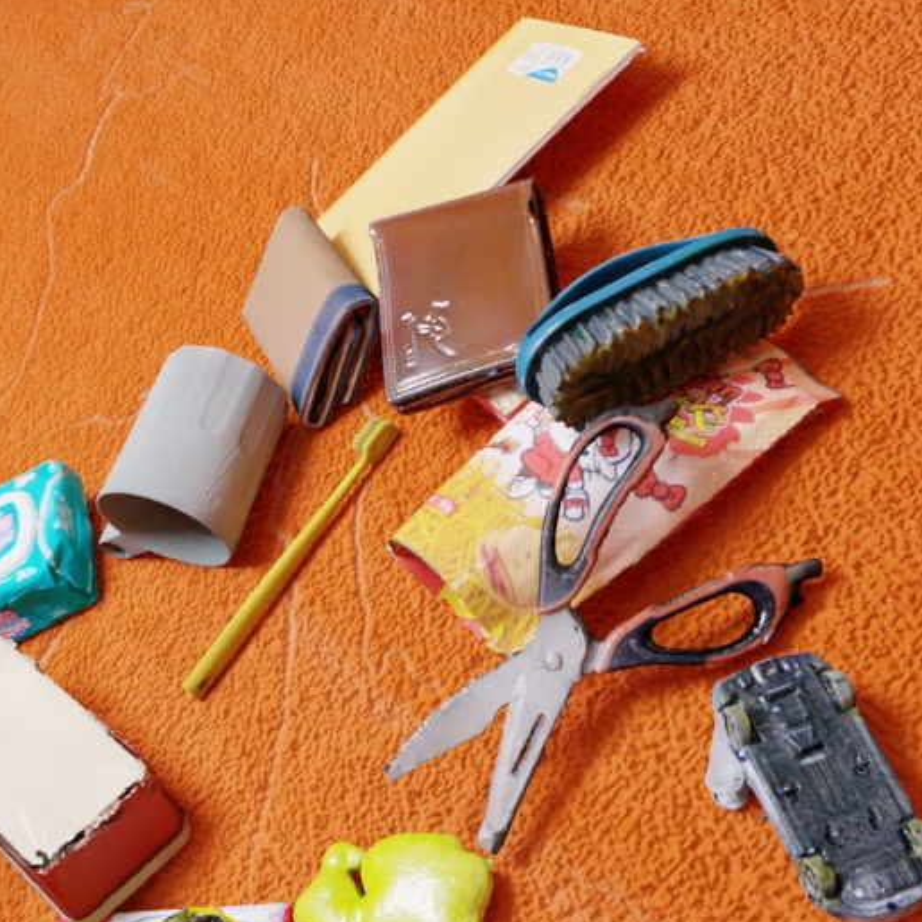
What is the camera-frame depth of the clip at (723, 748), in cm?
72.1
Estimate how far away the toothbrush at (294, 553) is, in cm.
92.2
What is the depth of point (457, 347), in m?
0.912
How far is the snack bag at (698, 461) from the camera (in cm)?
81.5
